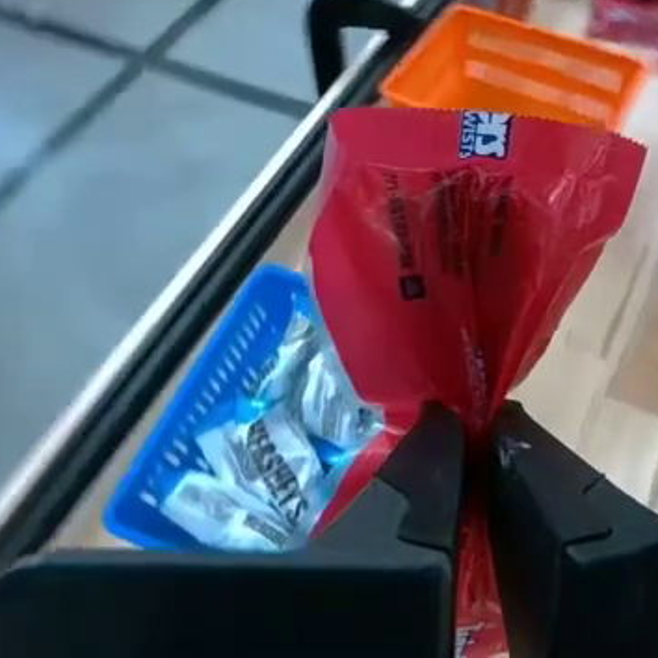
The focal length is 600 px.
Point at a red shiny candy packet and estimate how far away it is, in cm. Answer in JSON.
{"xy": [476, 199], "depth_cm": 9.4}
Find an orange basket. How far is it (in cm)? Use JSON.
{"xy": [493, 64], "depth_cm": 46.1}
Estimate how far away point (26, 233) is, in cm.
156.3
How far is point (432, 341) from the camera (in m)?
0.100
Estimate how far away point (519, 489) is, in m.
0.073
